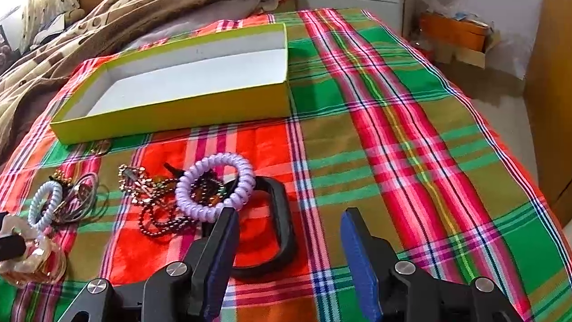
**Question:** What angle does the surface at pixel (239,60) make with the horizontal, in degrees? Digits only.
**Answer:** 1

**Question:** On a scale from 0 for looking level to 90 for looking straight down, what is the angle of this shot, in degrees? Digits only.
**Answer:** 47

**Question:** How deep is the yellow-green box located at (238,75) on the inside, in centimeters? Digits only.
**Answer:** 3

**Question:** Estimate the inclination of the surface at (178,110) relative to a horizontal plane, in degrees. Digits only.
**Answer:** 89

